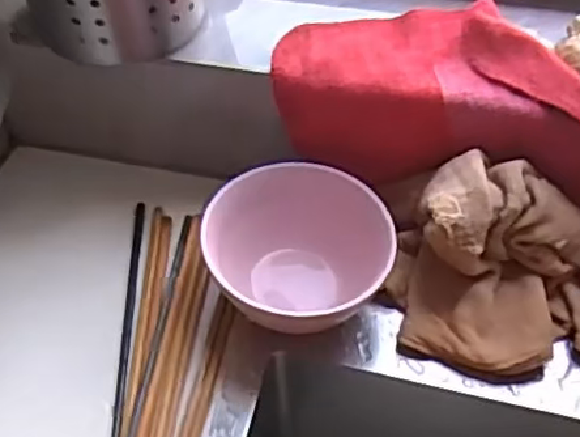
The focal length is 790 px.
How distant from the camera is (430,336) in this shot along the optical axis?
1.641 feet

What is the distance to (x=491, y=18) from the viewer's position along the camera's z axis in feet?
1.68

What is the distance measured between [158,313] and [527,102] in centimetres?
26.7

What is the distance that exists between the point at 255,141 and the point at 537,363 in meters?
0.28

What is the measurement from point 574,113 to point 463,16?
0.323 feet

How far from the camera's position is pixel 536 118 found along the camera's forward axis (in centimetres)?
48.8

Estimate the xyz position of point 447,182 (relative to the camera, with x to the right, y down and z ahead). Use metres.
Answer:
(0.096, -0.022, 0.494)

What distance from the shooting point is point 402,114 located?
507 millimetres

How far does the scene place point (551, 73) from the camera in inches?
19.29

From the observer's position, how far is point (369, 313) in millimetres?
537

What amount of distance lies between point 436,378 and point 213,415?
0.460 feet

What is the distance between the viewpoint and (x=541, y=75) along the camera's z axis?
491mm

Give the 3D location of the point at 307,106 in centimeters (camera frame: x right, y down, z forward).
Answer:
(1.1, -7.2, 50.9)

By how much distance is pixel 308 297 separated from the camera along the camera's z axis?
51.7 centimetres

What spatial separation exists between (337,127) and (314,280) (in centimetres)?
10.0

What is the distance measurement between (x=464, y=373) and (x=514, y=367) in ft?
0.10

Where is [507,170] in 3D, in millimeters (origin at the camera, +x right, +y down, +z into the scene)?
(133, -30, 495)

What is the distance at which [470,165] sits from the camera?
49.2cm
